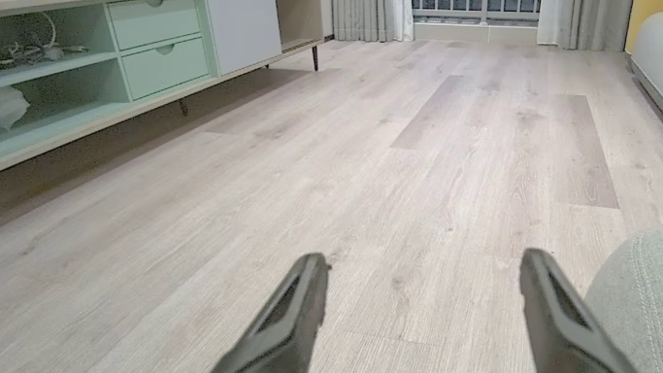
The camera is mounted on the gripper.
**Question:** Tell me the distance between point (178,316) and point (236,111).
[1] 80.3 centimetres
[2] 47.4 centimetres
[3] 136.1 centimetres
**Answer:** [3] 136.1 centimetres

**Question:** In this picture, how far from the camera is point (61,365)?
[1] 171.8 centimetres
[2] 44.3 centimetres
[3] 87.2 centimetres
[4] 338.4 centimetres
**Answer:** [3] 87.2 centimetres

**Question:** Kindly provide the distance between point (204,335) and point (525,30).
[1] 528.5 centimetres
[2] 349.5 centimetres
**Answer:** [2] 349.5 centimetres

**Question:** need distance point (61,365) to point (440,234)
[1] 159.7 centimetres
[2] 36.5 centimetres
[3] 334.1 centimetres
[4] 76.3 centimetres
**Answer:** [4] 76.3 centimetres

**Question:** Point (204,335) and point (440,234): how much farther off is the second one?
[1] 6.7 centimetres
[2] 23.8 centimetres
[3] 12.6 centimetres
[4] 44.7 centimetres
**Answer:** [2] 23.8 centimetres

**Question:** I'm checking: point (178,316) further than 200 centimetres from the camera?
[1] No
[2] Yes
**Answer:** [1] No

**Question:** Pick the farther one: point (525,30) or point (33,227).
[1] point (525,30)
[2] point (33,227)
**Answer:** [1] point (525,30)

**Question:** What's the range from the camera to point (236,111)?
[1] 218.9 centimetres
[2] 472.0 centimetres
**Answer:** [1] 218.9 centimetres

